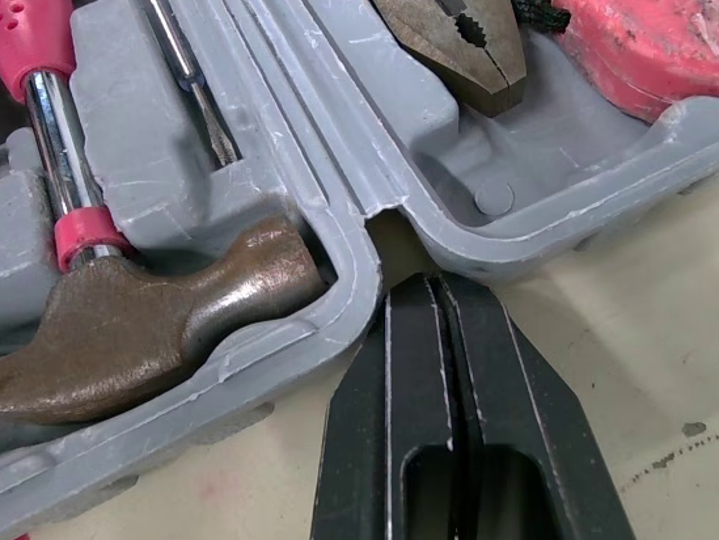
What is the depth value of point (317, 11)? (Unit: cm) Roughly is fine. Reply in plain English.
Roughly 11 cm from the viewpoint.
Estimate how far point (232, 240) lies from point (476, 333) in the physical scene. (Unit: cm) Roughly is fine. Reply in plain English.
Roughly 5 cm in a straight line.
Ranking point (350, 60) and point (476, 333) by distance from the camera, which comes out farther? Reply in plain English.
point (350, 60)
